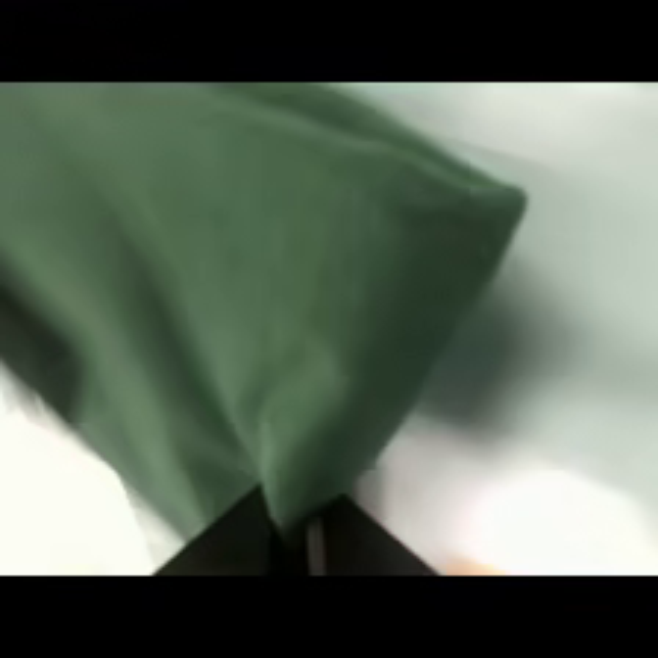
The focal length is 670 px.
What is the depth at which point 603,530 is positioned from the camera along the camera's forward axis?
0.150m

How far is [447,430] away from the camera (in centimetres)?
17.1

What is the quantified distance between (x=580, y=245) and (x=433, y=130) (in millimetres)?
39

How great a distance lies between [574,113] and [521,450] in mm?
76

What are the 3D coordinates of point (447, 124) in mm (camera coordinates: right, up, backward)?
(33, 49, -136)

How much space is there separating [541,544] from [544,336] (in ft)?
0.185

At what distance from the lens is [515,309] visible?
0.469 feet

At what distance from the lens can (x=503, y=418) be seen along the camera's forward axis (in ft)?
0.518

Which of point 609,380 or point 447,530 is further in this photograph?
point 447,530

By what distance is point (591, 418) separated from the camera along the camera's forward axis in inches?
5.53

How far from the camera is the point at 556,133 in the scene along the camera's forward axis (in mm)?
120

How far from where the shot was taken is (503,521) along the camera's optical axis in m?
0.171

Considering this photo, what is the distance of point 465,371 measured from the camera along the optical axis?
0.160 metres

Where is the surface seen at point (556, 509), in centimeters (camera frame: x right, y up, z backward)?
(6.3, -3.4, -15.7)

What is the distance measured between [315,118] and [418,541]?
0.401 feet

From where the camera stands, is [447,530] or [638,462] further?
[447,530]

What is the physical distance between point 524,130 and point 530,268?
0.027m

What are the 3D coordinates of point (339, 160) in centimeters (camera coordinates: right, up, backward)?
(1.3, 4.8, -15.8)

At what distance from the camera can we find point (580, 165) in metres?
0.119

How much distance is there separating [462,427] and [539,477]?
2.1 centimetres

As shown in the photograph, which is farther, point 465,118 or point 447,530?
point 447,530
